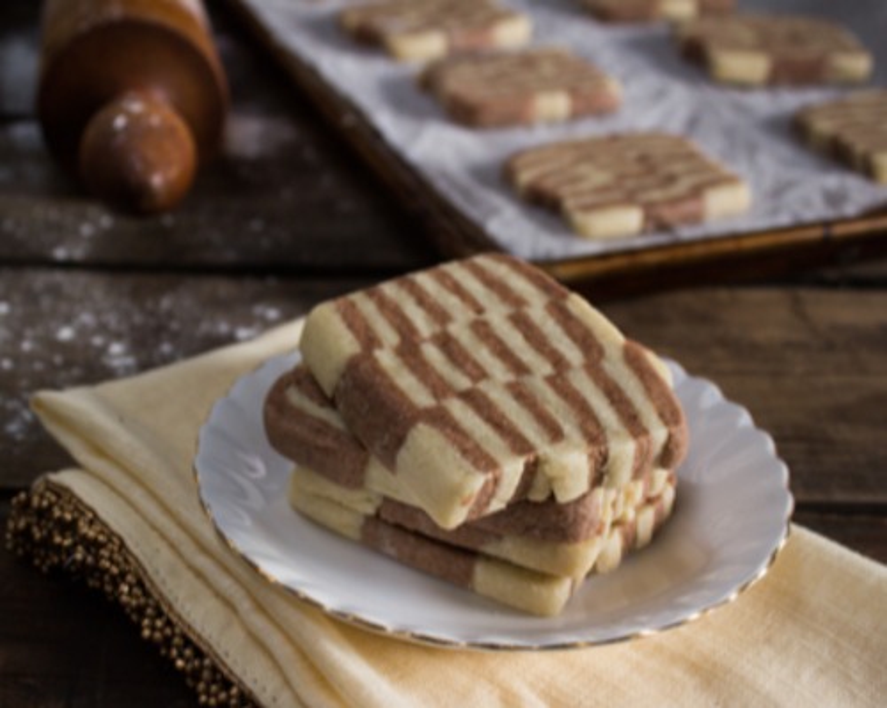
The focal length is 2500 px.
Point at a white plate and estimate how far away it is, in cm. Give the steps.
Pixel: (451, 616)
Opposite edges: (217, 526), (781, 542)
Size in the image = √((781 − 217)² + (542 − 526)²) = 564 px
Physical size ≈ 14.1 cm
Depth = focal length × physical size / size in the image = 2500 × 14.1 / 564 = 62.5 cm
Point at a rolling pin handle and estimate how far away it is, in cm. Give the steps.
Pixel: (139, 153)
Opposite edges: (107, 103), (171, 206)
Size in the image = √((171 − 107)² + (206 − 103)²) = 121 px
Physical size ≈ 4.2 cm
Depth = focal length × physical size / size in the image = 2500 × 4.2 / 121 = 86.8 cm
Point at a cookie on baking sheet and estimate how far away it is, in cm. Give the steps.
Pixel: (627, 183)
Opposite edges: (506, 174), (749, 192)
Size in the image = √((749 − 506)² + (192 − 174)²) = 244 px
Physical size ≈ 8.7 cm
Depth = focal length × physical size / size in the image = 2500 × 8.7 / 244 = 89.1 cm
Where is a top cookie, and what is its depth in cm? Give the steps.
Pixel: (488, 387)
Opposite edges: (300, 345), (683, 430)
Size in the image = √((683 − 300)² + (430 − 345)²) = 392 px
Physical size ≈ 9.6 cm
Depth = focal length × physical size / size in the image = 2500 × 9.6 / 392 = 61.2 cm
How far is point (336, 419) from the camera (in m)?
0.622
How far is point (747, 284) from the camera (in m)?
0.854
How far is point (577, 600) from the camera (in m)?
0.615
